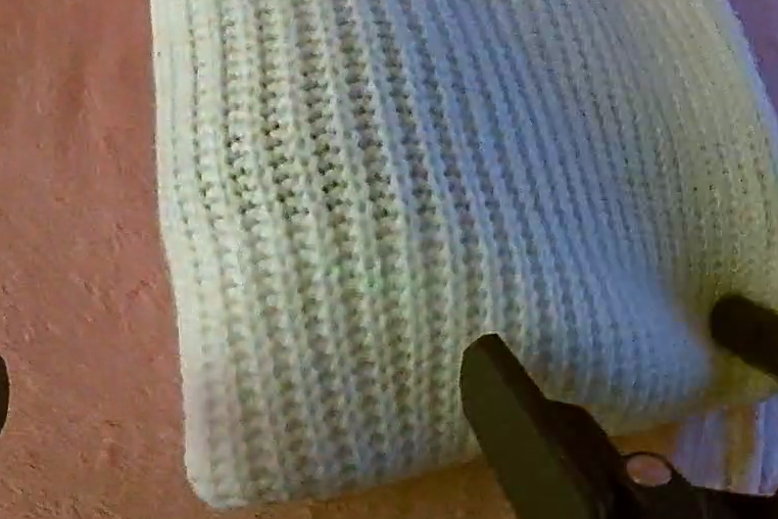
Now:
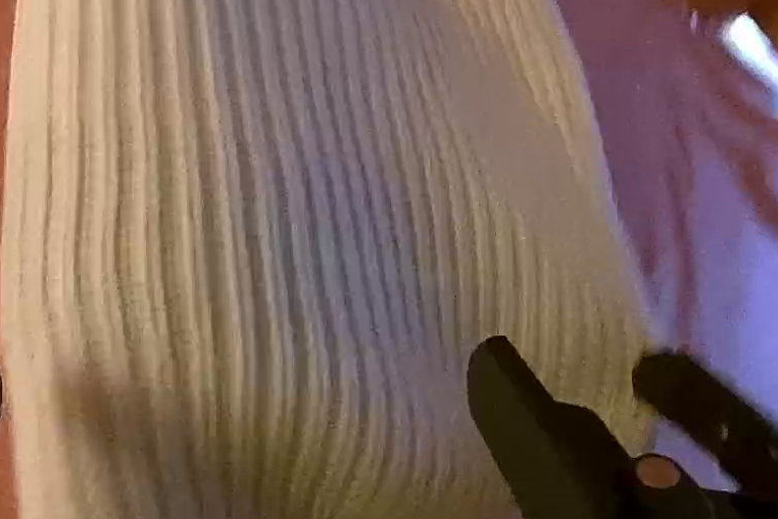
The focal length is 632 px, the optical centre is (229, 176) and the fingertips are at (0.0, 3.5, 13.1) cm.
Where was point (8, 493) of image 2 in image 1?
[180, 406]
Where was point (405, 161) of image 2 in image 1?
[548, 48]
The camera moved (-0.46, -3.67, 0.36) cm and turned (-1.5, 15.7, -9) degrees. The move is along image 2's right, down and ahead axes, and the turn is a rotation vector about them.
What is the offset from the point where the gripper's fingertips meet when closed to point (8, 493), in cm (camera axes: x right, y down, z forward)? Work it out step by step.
Match in image 1: (180, 406)
Lens distortion: too large to triangulate
Depth ≈ 15.6 cm
Right of the camera ≈ -6.3 cm
Down from the camera ≈ 9.1 cm
Offset = (right, down, depth) - fingertips = (-6.3, 9.1, 15.6) - (0.0, 3.5, 13.1) = (-6.3, 5.6, 2.5) cm
Between the fingers? no
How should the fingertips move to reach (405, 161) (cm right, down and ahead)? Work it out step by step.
Match in image 1: (548, 48)
Lens distortion: too large to triangulate
Depth ≈ 17.3 cm
Right of the camera ≈ 5.0 cm
Down from the camera ≈ -0.4 cm
Offset = (right, down, depth) - fingertips = (5.0, -0.4, 17.3) - (0.0, 3.5, 13.1) = (5.0, -3.9, 4.2) cm
Between the fingers? no
